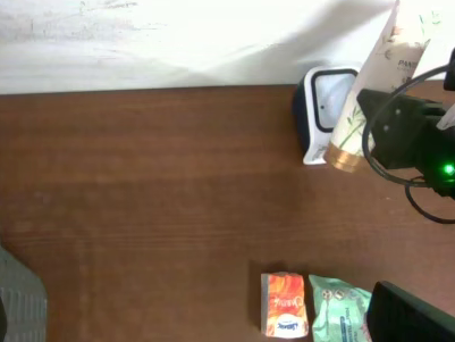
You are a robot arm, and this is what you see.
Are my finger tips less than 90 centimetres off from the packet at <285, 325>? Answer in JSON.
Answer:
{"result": true}
